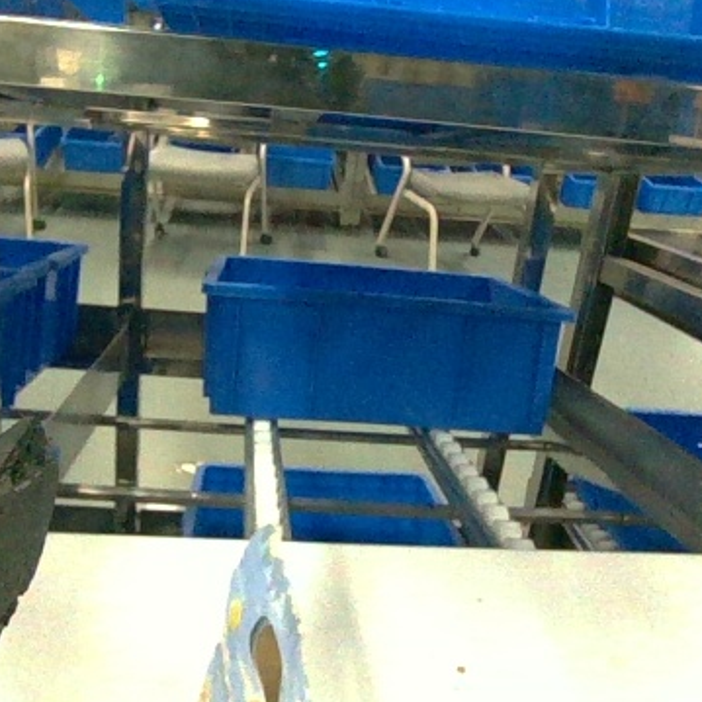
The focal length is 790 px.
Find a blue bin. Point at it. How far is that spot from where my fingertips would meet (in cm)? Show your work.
Where the fingertips would meet: at (381, 448), depth ~ 10.1 cm
Blue bin: at (325, 341), depth ~ 99.3 cm
Forward = object depth - fingertip depth = 99.3 - 10.1 = 89.2 cm
Right of the fingertips ~ 0.9 cm
Down from the fingertips ~ 6.6 cm
Distance = sqrt(forward**2 + right**2 + down**2) = sqrt(89.2**2 + 0.9**2 + 6.6**2) = 89.4 cm
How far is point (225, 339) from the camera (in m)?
0.986
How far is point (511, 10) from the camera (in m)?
0.452
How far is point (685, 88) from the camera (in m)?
0.472
